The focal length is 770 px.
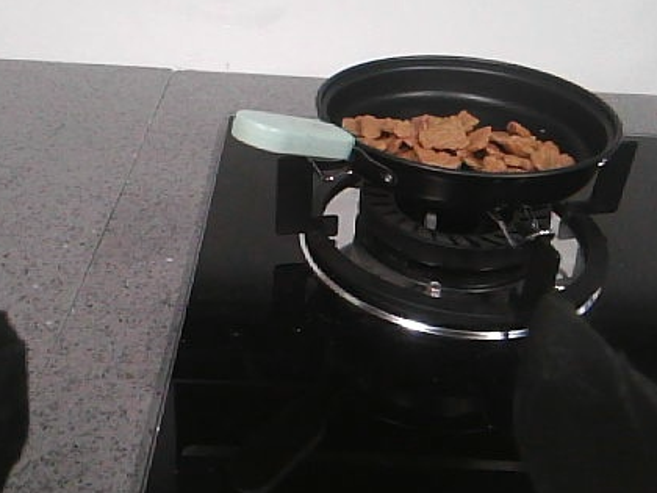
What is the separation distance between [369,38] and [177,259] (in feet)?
1.056

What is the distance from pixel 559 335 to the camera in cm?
10.1

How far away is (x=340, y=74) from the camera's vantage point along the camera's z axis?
0.460 metres

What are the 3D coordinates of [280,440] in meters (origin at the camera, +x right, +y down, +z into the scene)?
(-0.021, 0.083, 0.334)

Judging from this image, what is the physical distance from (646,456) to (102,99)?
596 mm

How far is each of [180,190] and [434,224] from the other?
18.2cm

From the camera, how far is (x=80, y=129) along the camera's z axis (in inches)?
22.50

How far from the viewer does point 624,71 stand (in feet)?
2.276

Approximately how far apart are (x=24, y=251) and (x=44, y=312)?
2.38 inches

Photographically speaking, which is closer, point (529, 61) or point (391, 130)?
point (391, 130)

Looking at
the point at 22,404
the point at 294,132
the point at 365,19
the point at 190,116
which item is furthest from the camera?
the point at 365,19

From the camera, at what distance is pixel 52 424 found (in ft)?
1.104

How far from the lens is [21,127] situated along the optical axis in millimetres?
567

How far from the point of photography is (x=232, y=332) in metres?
0.390

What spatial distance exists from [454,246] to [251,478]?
16.1cm

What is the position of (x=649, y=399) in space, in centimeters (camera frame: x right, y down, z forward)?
(3.3, 1.6, 8.3)

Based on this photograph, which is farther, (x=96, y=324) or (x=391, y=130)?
(x=391, y=130)

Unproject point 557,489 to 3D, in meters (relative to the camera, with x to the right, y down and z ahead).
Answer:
(0.028, 0.030, 0.099)

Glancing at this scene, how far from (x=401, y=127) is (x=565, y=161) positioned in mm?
93

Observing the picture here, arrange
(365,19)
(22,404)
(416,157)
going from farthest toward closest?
(365,19), (416,157), (22,404)

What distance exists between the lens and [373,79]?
0.479 meters

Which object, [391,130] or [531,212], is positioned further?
[391,130]

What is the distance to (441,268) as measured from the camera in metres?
0.412
